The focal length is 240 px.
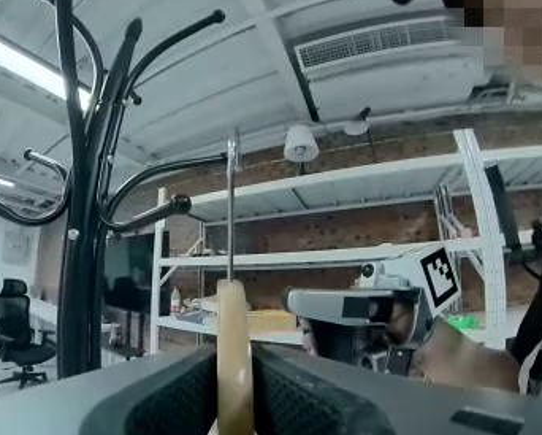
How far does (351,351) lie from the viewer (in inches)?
10.17

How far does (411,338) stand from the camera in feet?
0.704

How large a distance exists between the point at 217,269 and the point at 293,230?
30.09 inches

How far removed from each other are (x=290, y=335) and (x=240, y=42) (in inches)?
75.94

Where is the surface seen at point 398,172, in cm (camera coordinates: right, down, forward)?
(68.8, -24.3, 125.1)

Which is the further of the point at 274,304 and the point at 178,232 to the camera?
the point at 178,232

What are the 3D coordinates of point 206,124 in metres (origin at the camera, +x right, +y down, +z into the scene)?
(-0.656, -0.999, 2.406)

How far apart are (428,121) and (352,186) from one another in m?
1.082

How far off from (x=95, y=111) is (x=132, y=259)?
6.878 ft

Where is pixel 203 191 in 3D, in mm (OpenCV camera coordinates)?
(-704, -284, 2455)

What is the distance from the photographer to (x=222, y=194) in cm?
152.8

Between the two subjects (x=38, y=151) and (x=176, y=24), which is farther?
(x=38, y=151)

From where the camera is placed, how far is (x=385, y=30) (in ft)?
4.066

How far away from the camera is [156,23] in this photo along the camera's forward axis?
4.046 feet

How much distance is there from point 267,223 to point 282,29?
1488 mm

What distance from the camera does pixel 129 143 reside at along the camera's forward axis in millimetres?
2503

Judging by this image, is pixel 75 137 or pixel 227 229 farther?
pixel 227 229

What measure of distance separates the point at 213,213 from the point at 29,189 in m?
4.069

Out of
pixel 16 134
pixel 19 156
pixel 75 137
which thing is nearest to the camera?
pixel 75 137

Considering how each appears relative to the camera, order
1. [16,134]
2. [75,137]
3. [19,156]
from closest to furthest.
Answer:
[75,137] → [16,134] → [19,156]

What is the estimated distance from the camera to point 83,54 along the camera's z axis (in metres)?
1.273

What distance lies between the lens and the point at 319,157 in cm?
209.4

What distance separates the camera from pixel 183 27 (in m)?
1.314
